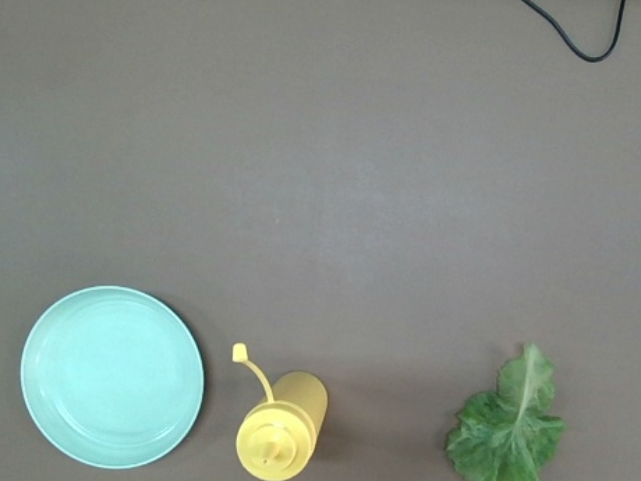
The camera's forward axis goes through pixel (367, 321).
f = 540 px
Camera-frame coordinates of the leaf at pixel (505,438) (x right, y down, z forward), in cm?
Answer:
[14.8, 12.6, 58.0]
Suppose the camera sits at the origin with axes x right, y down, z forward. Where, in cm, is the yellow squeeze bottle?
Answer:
[-7.0, 8.9, 42.6]
